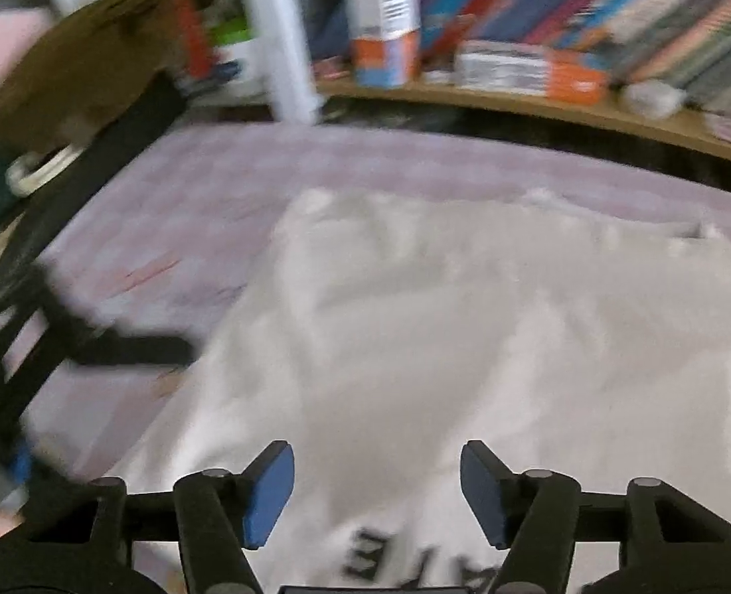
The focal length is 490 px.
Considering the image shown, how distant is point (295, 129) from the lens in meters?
0.532

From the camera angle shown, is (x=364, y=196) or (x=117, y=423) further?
(x=364, y=196)

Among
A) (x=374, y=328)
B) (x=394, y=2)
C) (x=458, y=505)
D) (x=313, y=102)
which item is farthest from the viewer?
(x=313, y=102)

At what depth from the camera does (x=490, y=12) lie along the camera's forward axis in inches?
17.47

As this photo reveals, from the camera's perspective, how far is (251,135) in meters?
0.535

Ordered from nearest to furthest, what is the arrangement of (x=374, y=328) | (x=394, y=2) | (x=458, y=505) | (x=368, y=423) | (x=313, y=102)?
(x=458, y=505) < (x=368, y=423) < (x=374, y=328) < (x=394, y=2) < (x=313, y=102)

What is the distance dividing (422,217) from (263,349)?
6.80 inches

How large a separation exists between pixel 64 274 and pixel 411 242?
1.045ft

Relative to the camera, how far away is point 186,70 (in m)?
0.563

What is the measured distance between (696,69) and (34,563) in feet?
1.927

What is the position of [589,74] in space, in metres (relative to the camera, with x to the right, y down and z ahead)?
(0.224, -0.231, 0.432)

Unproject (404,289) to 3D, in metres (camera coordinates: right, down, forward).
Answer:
(0.028, -0.005, 0.351)

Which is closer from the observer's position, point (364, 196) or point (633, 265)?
point (633, 265)

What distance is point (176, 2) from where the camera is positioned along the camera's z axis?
1.506 ft

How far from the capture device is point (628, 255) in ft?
1.178

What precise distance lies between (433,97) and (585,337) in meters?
0.298

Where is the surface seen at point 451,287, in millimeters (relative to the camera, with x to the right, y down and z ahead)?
(61, -7, 349)

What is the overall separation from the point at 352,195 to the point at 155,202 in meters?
0.201

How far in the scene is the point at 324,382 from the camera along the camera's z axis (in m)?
0.302

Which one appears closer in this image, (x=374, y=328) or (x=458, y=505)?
(x=458, y=505)

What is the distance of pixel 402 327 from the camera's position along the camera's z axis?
0.328 metres

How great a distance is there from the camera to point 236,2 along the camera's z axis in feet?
1.948

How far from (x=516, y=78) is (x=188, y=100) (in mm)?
430
